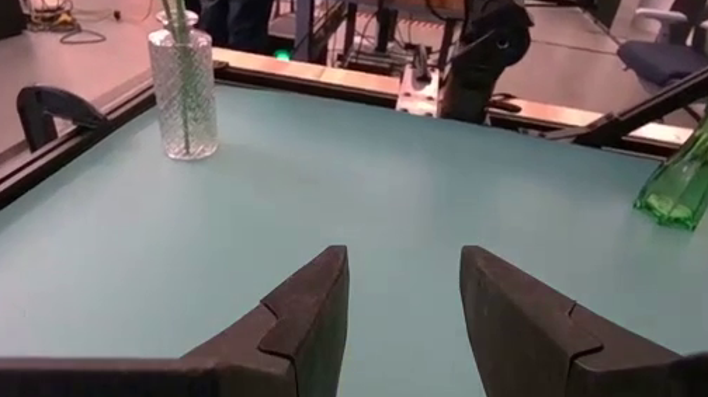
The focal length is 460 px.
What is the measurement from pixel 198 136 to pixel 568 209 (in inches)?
14.47

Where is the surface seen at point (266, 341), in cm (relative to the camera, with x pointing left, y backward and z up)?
(1.2, -6.2, -1.9)

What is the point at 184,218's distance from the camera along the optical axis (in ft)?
1.244

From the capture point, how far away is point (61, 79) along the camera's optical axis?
2.584 m

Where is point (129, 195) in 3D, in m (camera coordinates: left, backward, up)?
(0.193, -0.396, 0.003)

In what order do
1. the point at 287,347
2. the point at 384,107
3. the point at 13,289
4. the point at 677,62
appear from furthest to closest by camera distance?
1. the point at 677,62
2. the point at 384,107
3. the point at 13,289
4. the point at 287,347

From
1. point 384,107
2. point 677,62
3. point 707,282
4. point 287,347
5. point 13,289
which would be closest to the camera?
point 287,347

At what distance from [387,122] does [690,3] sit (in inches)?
147.32

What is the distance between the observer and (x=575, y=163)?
50.3 centimetres

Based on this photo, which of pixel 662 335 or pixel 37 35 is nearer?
pixel 662 335

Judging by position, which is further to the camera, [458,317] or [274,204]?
[274,204]

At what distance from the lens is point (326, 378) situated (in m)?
0.077

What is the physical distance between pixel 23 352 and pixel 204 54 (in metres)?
0.271

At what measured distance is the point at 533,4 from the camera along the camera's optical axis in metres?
1.495

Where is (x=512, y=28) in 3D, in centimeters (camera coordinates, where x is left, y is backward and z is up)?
(-16.7, -46.9, 17.9)

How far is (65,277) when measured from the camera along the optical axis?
318 millimetres

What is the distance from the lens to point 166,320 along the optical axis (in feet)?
0.971

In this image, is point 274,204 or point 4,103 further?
point 4,103

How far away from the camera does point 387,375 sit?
0.278m

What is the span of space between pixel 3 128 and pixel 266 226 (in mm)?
2344

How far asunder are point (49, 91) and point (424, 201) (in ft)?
1.249

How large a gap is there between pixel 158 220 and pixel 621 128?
48.9 centimetres

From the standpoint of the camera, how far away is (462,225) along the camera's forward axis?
40.3 centimetres
